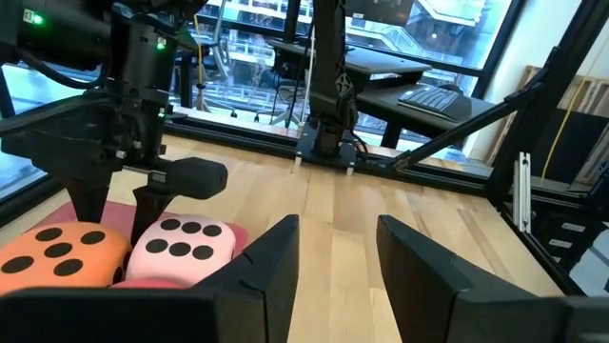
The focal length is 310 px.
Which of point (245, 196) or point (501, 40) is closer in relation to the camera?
point (245, 196)

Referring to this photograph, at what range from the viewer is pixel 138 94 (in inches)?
9.13

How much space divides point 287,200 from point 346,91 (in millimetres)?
225

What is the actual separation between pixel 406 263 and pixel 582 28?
2.073ft

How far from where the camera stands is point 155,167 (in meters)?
0.258

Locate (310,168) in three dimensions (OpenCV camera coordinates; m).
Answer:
(0.007, -0.013, 0.612)

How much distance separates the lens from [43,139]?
0.213 m

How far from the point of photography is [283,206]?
47.8cm

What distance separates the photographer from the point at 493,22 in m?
2.535

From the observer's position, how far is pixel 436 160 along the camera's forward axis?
718mm

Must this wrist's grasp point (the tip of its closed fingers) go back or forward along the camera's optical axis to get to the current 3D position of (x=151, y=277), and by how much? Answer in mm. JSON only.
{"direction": "forward", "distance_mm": 123}

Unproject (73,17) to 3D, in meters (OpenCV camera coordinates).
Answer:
(-0.148, -0.099, 0.193)

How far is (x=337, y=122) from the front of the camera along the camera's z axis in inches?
23.55

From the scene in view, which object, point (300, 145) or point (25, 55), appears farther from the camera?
point (300, 145)

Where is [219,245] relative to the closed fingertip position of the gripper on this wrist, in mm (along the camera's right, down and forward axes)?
(-85, 41, 154)

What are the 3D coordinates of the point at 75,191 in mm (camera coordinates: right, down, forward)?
(-192, 14, 252)

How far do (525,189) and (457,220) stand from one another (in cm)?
13.6

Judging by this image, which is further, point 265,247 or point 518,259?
point 518,259

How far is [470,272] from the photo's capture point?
0.066 m

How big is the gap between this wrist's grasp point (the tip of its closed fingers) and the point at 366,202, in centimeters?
43.7

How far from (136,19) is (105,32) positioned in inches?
0.97

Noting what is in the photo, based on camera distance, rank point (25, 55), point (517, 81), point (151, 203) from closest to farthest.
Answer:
point (25, 55) → point (151, 203) → point (517, 81)

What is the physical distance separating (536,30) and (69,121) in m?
3.070

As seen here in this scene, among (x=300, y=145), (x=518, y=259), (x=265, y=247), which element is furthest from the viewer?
(x=300, y=145)

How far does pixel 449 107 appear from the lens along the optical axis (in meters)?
0.898

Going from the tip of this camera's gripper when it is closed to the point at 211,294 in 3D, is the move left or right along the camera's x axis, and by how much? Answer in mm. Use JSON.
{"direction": "left", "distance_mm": 21}

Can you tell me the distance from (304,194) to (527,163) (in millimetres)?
418
